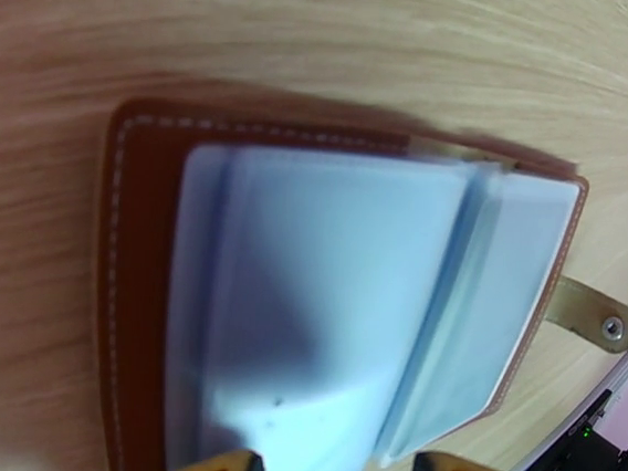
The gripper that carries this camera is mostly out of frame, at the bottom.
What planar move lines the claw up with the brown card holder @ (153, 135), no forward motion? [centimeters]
Go 2.6 cm to the left and 7.0 cm up.
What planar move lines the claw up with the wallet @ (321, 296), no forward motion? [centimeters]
Go 0.4 cm to the left and 3.7 cm up.
